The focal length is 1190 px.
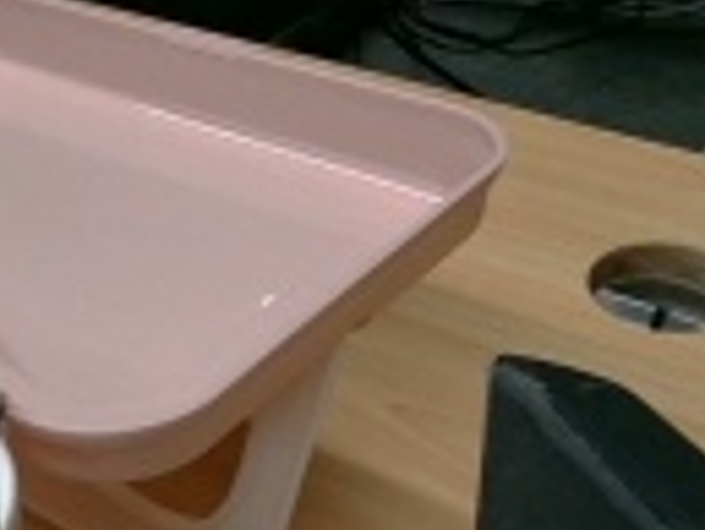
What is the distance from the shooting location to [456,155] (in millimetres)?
320

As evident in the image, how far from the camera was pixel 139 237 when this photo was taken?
30.8cm

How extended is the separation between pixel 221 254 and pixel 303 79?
0.219 feet

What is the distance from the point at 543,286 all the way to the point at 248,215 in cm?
15.4

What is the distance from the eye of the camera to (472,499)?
35.8 centimetres

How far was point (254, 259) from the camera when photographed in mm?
299

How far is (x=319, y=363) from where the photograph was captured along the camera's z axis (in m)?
0.27

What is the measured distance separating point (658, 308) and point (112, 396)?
24.6 centimetres

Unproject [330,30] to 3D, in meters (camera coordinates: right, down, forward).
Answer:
(-0.042, -0.366, 1.917)

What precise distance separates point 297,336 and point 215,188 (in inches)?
3.77

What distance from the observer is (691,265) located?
1.488ft

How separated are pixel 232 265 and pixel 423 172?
0.06 meters

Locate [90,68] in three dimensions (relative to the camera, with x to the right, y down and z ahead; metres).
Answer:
(-0.085, -0.063, 0.380)

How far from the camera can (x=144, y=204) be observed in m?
0.32

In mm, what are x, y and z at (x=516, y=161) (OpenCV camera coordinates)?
(63, -41, 503)

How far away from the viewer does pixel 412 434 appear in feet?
1.25

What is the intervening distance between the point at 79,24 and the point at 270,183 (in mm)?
99

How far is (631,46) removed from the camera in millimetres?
1923
